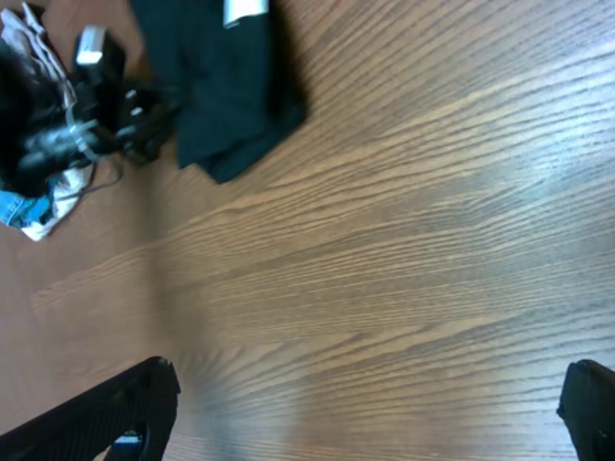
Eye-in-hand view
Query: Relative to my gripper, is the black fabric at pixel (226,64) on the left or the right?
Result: The black fabric at pixel (226,64)? left.
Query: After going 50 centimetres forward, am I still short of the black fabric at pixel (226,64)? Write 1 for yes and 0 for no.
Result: 0
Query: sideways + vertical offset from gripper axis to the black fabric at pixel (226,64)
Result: Move 13.8 centimetres to the left and 5.0 centimetres up.
